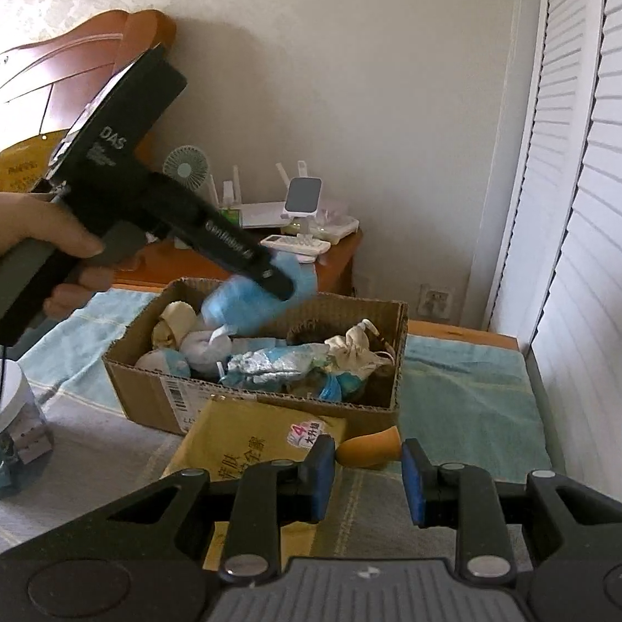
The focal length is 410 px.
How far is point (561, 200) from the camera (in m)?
0.397
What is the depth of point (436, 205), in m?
0.902
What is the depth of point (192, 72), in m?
0.775
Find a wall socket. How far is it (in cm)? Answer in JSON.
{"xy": [436, 300], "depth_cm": 103.9}
